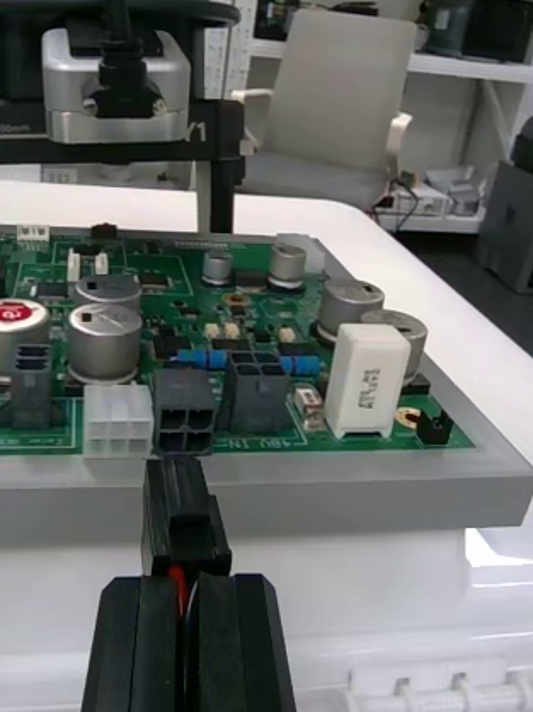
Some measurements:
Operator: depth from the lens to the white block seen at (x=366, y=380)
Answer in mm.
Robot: approximately 148 millimeters
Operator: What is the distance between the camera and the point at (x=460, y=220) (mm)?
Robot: approximately 3051 millimeters
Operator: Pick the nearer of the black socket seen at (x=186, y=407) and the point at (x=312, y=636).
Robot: the black socket seen at (x=186, y=407)
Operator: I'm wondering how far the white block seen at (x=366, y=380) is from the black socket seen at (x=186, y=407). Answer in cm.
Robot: approximately 4.0 centimeters
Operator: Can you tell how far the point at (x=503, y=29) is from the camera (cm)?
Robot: approximately 283.3 centimeters
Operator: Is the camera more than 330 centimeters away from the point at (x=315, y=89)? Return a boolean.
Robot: false
